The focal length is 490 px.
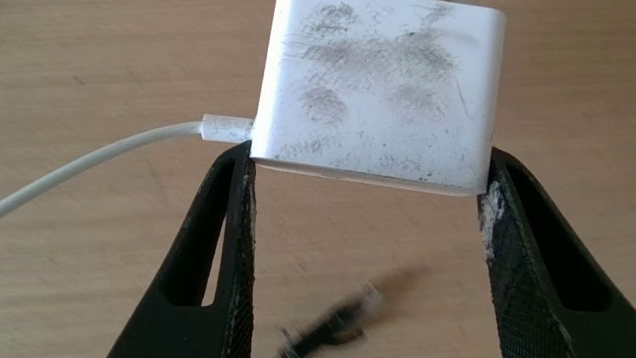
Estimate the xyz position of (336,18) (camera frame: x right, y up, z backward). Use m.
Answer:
(0.004, 0.039, -0.120)

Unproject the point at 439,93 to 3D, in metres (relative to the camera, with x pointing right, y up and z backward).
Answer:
(0.029, 0.020, -0.116)

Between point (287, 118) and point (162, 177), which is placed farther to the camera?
point (162, 177)

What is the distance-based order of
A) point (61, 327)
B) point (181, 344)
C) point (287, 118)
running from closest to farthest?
point (181, 344) < point (287, 118) < point (61, 327)

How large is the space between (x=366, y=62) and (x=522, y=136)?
4.90 inches

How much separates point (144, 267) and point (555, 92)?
0.194 m

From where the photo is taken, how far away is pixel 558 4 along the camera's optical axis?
0.220 m

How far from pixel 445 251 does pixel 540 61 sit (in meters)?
0.096

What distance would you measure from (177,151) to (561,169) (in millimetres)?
167

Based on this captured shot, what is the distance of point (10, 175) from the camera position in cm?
20.2

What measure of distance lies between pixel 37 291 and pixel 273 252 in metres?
0.097

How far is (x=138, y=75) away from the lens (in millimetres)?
208

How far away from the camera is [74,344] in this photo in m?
0.197

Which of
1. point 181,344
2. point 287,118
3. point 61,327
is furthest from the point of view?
point 61,327

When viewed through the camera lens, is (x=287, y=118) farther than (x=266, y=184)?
No

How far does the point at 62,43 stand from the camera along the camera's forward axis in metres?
0.208

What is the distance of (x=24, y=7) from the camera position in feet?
0.683

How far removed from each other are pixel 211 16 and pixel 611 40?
7.15 inches

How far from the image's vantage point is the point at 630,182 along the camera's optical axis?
21.5 centimetres

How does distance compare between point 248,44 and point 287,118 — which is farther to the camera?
point 248,44

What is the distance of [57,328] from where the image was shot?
197 millimetres

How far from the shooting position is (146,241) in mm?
202

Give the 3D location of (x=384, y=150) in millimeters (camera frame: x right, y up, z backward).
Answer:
(16, 7, -115)
